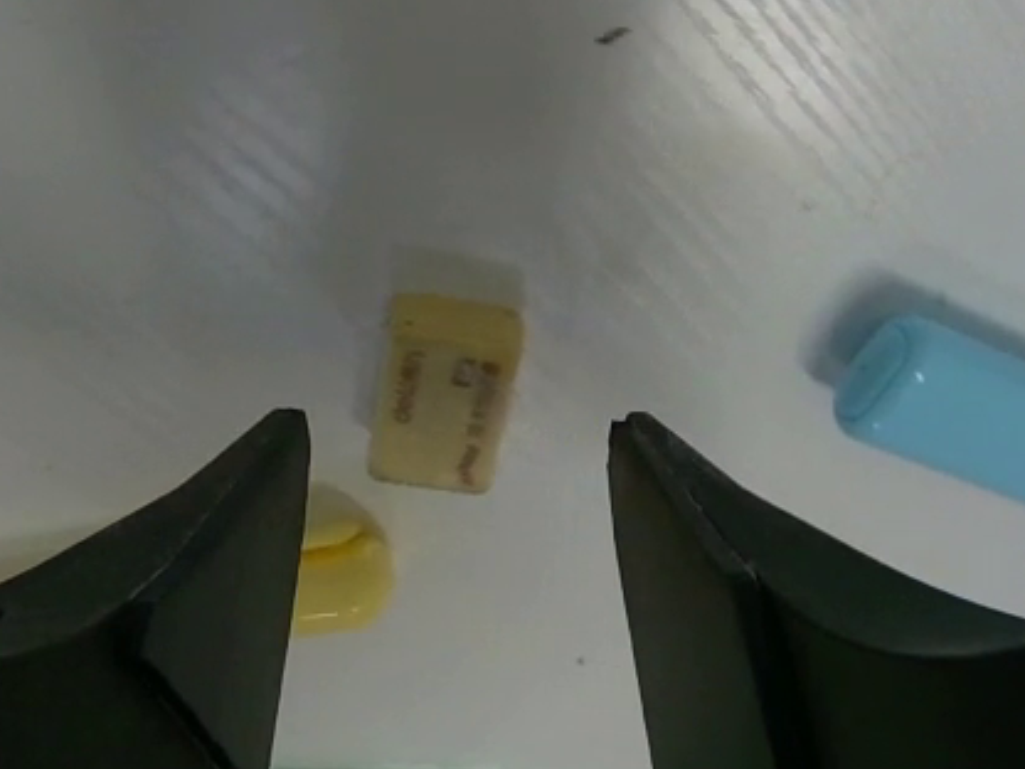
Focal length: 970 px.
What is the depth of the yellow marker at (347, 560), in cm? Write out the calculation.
Actual span ≈ 2.5 cm
Opposite edges: (339, 631), (355, 502)
Span in pixels = sqrt((355 - 339)^2 + (631 - 502)^2) = 130 px
Distance = focal length * actual span / span in pixels = 970 * 2.5 / 130 = 18.7 cm
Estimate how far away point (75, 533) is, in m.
0.195
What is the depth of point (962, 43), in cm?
14.1
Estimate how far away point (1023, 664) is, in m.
0.043
